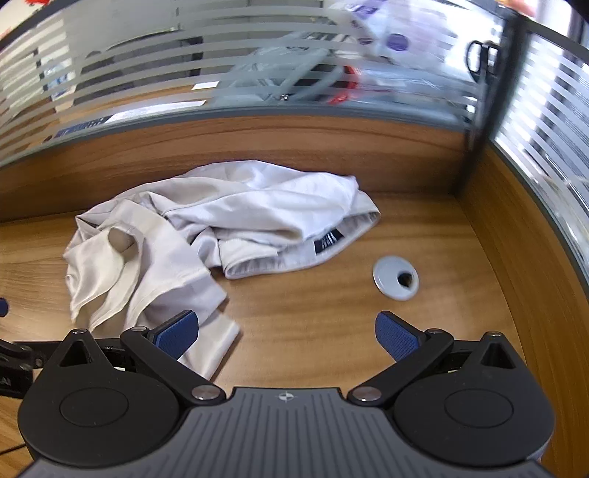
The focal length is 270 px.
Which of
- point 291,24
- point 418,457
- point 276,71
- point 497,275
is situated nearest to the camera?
point 418,457

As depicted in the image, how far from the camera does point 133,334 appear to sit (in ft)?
0.267

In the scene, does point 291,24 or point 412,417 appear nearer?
point 412,417

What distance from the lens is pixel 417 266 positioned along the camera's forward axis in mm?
324

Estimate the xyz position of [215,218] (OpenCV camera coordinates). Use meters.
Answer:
(-0.082, -0.034, 0.309)

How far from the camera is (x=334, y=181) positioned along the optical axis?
34.2cm

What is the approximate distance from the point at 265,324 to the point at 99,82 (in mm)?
353

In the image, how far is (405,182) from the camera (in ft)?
1.265

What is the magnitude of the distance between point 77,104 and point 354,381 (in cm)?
46.5

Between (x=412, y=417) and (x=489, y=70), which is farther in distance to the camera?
(x=489, y=70)

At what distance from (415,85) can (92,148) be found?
1.428 feet

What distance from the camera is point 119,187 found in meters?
0.347

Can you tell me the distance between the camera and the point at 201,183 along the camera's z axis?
0.312m

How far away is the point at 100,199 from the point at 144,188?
117 mm

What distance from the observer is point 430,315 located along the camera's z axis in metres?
0.281

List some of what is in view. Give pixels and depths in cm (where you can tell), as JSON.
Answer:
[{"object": "dark label", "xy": [328, 241], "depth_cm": 33.7}, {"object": "grey cable grommet", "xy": [396, 278]}]

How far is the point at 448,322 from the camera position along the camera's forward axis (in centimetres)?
27.5

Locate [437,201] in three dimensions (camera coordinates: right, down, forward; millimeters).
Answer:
(249, -77, 399)
